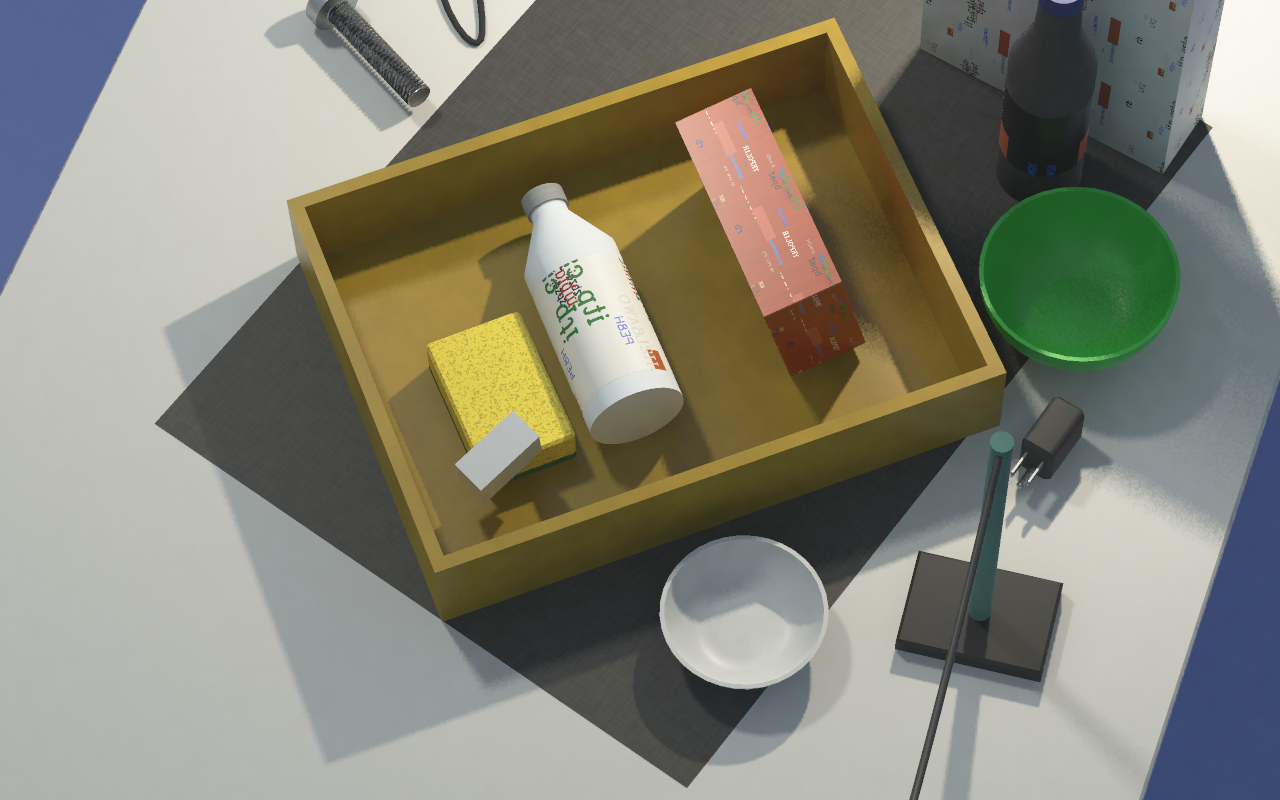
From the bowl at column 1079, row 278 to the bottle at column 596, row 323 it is 0.3 meters.
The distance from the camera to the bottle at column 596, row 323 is 2.7 meters.
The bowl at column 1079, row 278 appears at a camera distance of 2.8 meters.
